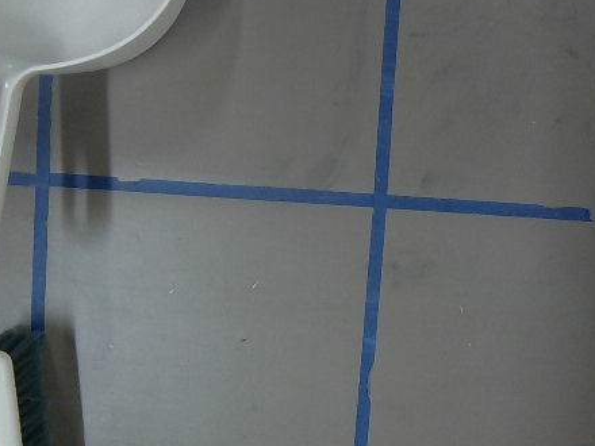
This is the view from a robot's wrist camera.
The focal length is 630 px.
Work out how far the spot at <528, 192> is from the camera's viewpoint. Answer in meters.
Approximately 0.444 m.
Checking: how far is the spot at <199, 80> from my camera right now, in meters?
Approximately 0.454 m.
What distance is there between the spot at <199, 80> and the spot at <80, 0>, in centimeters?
Approximately 10.0 cm.
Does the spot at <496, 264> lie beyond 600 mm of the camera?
No.
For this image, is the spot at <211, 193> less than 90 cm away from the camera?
Yes.
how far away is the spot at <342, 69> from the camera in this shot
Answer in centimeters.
Approximately 44.7 cm.
